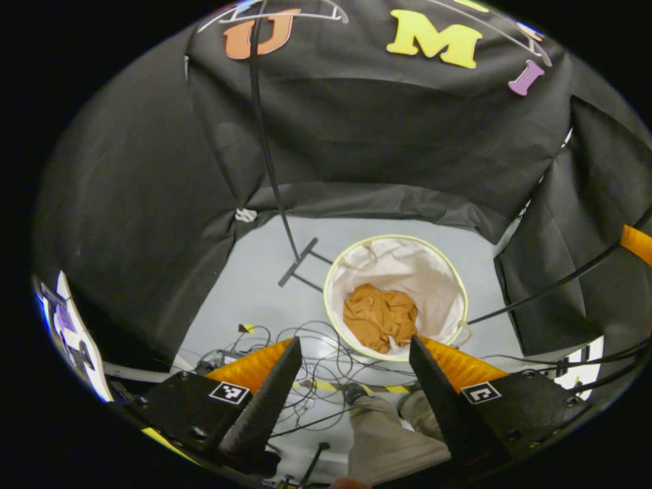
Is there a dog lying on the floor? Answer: No, there isn't.
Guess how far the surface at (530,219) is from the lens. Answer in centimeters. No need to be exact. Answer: 75
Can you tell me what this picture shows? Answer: A wide-angle view past two black gripper fingers shows a round white bin with brown cloth inside on a pale floor, with tangled cables, a person's legs and feet below, and black curtains with colorful letters behind.
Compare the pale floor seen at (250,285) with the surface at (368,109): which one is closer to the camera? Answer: surface at (368,109)
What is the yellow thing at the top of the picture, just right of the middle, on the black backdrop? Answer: It is a yellow letter M.
